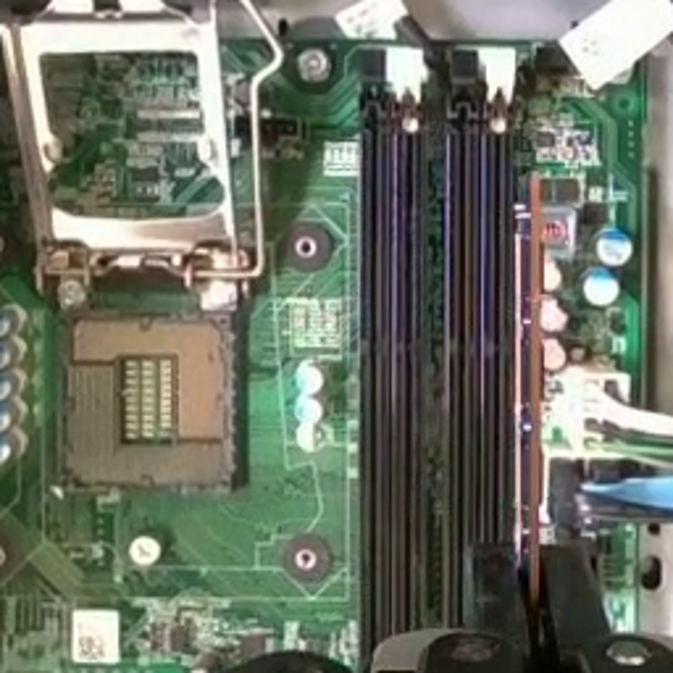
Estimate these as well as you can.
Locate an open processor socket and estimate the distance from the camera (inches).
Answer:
x=145, y=393, 9.8 in
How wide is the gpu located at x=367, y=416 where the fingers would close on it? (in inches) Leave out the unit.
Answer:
not in frame
